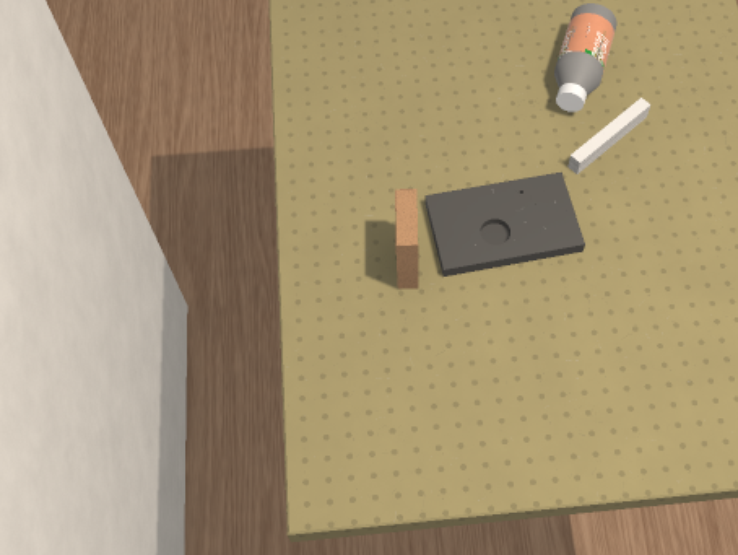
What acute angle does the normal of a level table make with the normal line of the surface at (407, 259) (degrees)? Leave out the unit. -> 90
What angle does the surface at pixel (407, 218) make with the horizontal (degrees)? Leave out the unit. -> 0
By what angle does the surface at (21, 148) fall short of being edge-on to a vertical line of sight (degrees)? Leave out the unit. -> 0
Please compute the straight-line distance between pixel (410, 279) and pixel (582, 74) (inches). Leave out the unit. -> 12
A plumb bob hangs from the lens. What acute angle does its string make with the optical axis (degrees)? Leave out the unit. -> 29
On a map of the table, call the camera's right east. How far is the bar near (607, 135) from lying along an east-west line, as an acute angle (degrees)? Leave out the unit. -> 41
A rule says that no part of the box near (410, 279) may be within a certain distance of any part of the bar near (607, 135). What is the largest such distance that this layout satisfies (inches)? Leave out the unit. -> 7
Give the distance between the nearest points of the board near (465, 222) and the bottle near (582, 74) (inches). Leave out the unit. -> 3
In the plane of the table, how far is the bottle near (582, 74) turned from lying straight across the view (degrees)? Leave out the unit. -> 72
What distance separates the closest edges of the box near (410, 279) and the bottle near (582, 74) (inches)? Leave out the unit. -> 8
